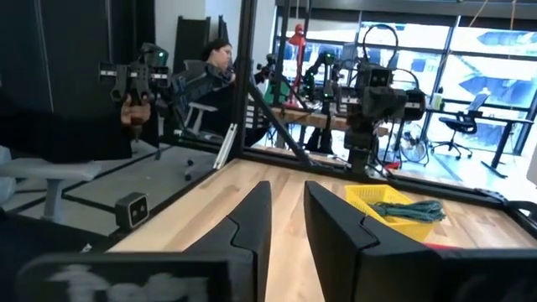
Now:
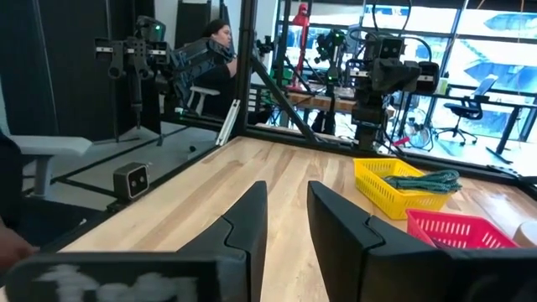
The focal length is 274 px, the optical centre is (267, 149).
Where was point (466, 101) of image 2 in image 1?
[461, 115]
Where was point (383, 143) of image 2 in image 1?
[375, 167]
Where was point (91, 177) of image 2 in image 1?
[91, 192]
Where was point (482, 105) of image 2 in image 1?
[476, 119]
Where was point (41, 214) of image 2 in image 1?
[41, 236]
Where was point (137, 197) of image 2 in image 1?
[137, 226]
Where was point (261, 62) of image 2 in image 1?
[257, 88]
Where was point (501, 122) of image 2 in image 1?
[496, 134]
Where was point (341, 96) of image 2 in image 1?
[337, 114]
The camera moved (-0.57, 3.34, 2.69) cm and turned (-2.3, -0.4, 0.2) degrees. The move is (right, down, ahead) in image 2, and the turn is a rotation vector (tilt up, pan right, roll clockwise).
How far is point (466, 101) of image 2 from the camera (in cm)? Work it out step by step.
Match in image 1: (461, 115)
Lens distortion: small
Without the rotation = (461, 115) rotated by (2.3, 0.4, -0.2) degrees = (465, 103)
Disparity in y = 103 − 101 = 2 px, too small to triangulate
Depth ≈ 406.2 cm
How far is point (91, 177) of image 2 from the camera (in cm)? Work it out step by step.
Match in image 1: (91, 192)
Lens distortion: small
Without the rotation = (91, 192) rotated by (2.3, 0.4, -0.2) degrees = (95, 181)
Disparity in x = 95 − 91 = 4 px, too small to triangulate
Depth ≈ 223.8 cm
